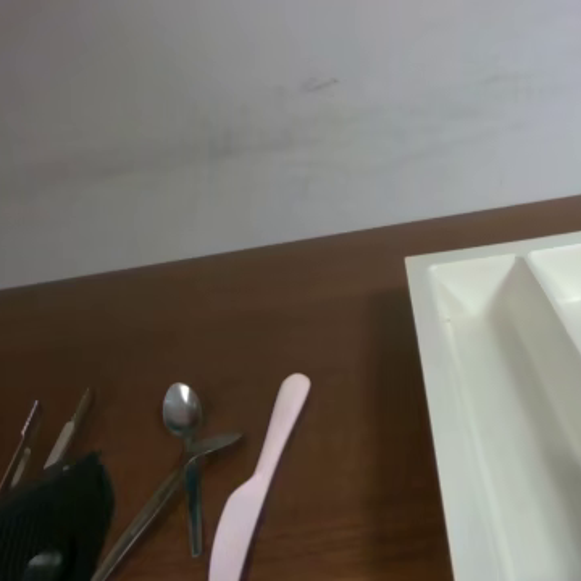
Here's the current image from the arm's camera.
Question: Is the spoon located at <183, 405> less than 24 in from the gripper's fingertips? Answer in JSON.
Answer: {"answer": true}

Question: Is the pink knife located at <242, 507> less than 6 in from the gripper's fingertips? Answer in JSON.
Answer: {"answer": false}

